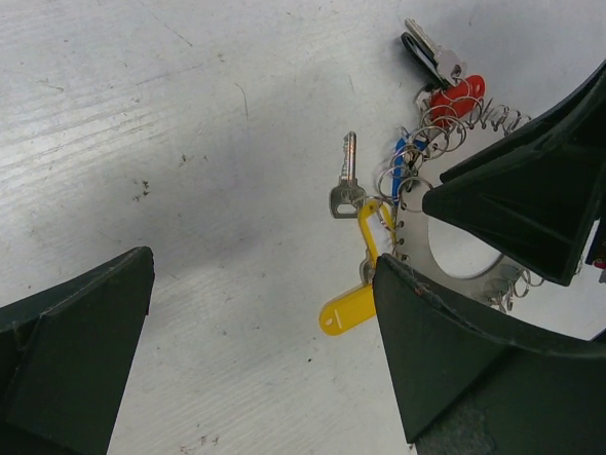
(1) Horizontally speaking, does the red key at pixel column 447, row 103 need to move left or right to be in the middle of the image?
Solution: left
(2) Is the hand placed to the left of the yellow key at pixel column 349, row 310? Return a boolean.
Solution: true
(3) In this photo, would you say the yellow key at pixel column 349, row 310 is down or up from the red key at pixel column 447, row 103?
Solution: down
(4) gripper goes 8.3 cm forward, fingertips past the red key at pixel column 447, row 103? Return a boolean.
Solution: false
